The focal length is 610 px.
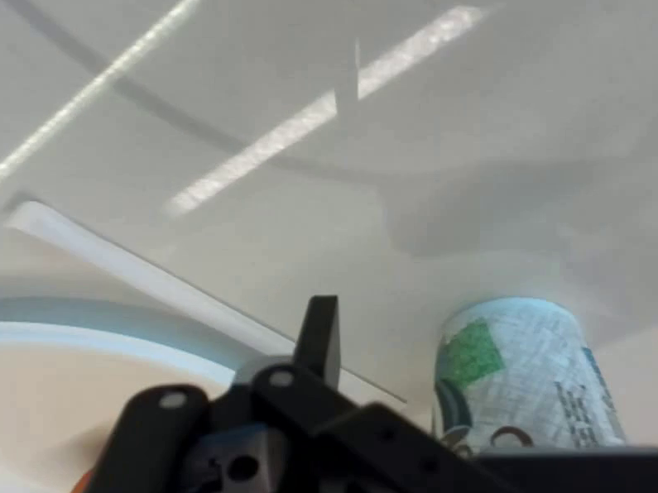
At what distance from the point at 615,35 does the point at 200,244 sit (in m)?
0.149

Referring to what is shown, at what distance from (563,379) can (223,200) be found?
0.420ft

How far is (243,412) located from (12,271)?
0.161 meters

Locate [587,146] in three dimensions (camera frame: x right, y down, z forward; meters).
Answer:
(0.080, -0.031, 0.180)

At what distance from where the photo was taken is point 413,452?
8.7 centimetres

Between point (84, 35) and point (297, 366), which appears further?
point (84, 35)

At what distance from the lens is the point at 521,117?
17.5cm

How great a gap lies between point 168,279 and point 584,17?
167 mm

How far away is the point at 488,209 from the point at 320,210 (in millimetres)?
57

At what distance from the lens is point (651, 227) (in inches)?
7.91

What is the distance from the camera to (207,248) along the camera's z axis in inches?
8.78

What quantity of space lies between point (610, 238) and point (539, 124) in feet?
0.190

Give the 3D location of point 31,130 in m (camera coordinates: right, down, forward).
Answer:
(-0.088, -0.035, 0.192)

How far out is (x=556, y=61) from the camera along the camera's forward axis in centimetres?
16.2

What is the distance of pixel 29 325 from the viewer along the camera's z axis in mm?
235

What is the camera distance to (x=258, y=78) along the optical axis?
0.174 m

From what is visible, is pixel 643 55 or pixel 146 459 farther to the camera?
pixel 643 55

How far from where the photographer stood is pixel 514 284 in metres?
0.226

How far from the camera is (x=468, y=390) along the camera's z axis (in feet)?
0.663

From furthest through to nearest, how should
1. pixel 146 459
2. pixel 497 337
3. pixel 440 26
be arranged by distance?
1. pixel 497 337
2. pixel 440 26
3. pixel 146 459

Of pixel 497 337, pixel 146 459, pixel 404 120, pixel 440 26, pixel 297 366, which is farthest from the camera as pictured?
pixel 497 337

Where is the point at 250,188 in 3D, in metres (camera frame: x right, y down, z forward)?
(-0.025, -0.019, 0.202)

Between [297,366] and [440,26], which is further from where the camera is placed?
[440,26]
